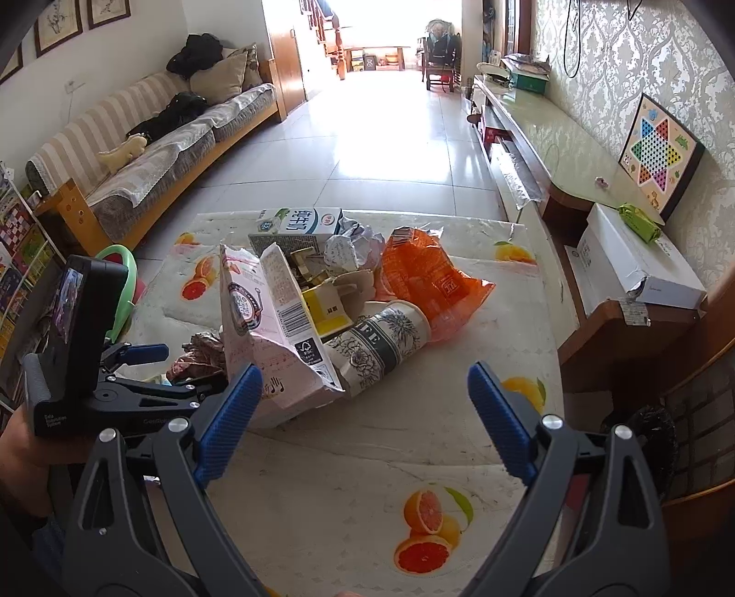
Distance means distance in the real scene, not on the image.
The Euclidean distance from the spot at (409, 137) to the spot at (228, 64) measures 1.45m.
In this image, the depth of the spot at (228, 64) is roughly 1.38m.
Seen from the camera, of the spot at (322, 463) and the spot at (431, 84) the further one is the spot at (431, 84).
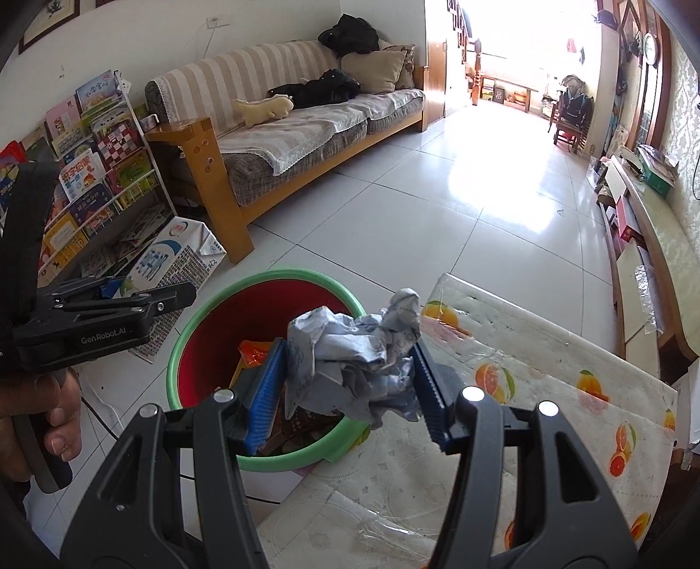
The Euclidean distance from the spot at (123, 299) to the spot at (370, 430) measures 0.24m.
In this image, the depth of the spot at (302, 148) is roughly 1.01m.
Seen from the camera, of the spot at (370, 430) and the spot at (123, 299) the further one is the spot at (370, 430).
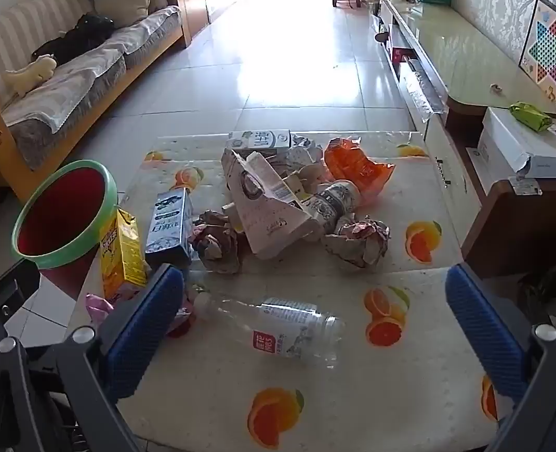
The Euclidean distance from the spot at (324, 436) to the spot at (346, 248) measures 0.22m.
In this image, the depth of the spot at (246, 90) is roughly 1.62m.
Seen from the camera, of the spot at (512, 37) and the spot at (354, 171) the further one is the spot at (512, 37).
